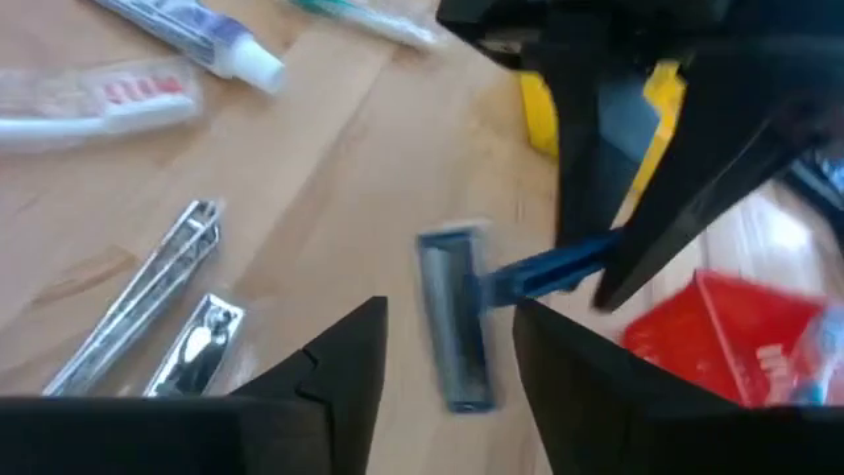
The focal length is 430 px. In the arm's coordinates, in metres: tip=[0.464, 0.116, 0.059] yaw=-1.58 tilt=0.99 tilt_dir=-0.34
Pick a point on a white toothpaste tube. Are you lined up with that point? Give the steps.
White toothpaste tube: pixel (201, 32)
Going straight down, the gripper lands at: (459, 312)
Gap right in the picture ~ -0.090 m
Gap up in the picture ~ 0.129 m
Picture right, in the arm's axes = (cos(yaw), sin(yaw)) = (cos(-1.58), sin(-1.58)) = (-0.009, -1.000)
Picture up, in the arm's axes = (-sin(yaw), cos(yaw)) = (1.000, -0.009)
Move = gap right * picture right + gap up * picture up = -0.090 * (-0.009, -1.000) + 0.129 * (1.000, -0.009) = (0.130, 0.089) m
Target = tip + move = (0.464, 0.116) + (0.130, 0.089) = (0.594, 0.205) m
Distance to move = sqrt(0.130**2 + 0.089**2) = 0.158 m
Lined up (within 0.02 m)? 0.158 >= 0.02, so no
